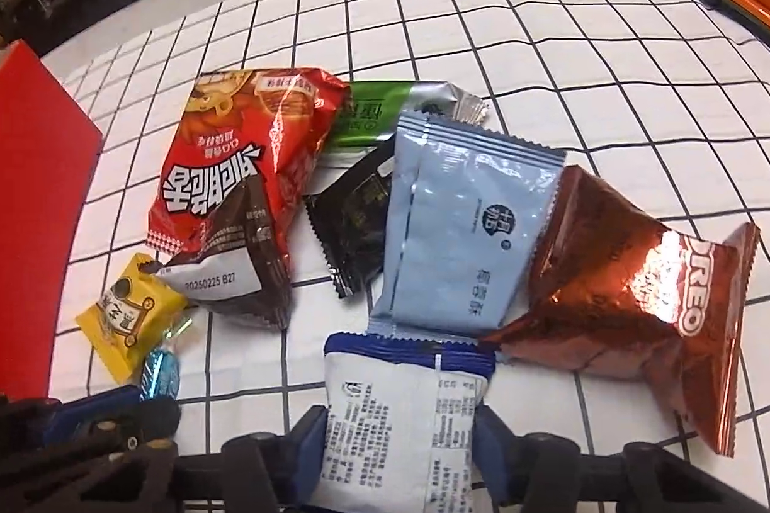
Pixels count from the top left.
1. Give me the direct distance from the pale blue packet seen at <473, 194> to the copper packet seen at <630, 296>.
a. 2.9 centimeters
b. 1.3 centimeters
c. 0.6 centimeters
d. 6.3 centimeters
d
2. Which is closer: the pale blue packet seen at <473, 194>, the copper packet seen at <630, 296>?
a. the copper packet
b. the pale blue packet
a
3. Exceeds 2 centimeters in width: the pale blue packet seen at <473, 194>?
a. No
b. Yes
b
